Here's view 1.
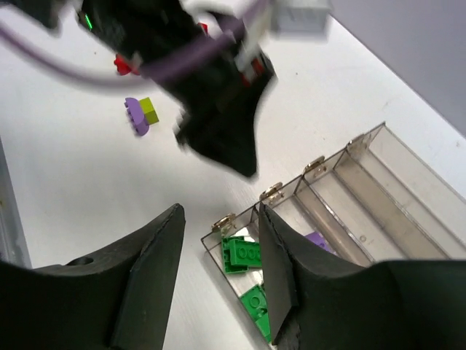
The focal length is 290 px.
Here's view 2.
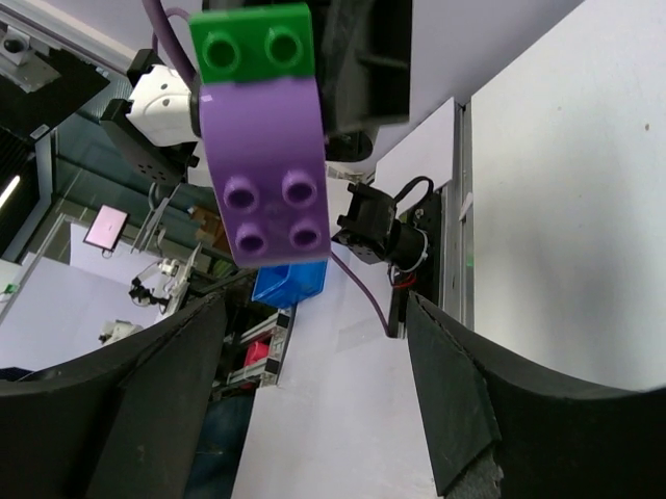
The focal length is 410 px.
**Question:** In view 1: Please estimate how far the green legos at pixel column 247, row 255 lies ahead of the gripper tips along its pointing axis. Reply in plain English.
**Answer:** About 2.9 inches, forward only.

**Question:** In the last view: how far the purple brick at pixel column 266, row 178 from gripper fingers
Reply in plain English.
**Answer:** It's 2.1 inches.

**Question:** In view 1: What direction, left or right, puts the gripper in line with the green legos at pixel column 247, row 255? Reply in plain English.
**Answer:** Right, I think.

